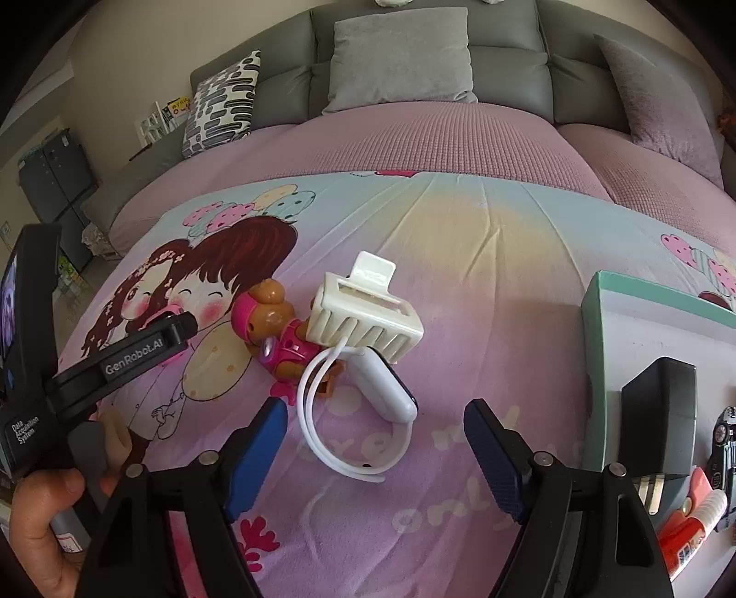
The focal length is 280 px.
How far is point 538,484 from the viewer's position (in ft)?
0.200

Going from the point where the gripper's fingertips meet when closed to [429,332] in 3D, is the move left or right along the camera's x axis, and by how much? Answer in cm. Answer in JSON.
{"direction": "right", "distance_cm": 3.0}

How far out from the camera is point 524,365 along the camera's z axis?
133 mm

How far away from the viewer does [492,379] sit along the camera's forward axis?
5.25 inches

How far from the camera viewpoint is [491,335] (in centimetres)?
14.7

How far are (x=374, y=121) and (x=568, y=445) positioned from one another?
1.894 ft

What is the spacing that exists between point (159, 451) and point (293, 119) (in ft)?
3.447

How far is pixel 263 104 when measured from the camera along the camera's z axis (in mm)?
737

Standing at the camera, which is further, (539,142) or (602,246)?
(539,142)

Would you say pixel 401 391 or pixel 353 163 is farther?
pixel 353 163

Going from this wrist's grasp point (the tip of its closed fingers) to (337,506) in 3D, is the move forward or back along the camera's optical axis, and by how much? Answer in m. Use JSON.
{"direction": "back", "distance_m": 0.018}

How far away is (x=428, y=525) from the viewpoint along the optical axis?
0.100 m

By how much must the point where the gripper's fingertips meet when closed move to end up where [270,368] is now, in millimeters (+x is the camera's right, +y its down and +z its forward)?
(-54, -14, 8)

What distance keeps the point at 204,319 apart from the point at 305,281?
0.300 ft

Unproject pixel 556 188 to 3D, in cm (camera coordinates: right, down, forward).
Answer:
(19.7, -14.6, 23.2)

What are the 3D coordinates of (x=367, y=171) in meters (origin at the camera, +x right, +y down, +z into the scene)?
(-0.006, -0.185, 0.306)

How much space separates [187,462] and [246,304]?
0.106m

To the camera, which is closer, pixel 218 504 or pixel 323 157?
pixel 218 504

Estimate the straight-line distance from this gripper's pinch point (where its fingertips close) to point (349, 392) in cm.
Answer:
2.3

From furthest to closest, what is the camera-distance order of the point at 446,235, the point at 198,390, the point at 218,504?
1. the point at 446,235
2. the point at 198,390
3. the point at 218,504

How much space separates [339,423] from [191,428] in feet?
0.335

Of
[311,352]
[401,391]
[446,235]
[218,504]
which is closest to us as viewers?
[218,504]

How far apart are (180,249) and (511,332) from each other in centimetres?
34.4

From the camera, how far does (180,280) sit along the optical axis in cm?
23.6

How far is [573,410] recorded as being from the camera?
0.368 feet

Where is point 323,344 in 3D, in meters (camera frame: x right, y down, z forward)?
(-0.024, 0.009, 0.133)

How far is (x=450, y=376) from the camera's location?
14.0 cm
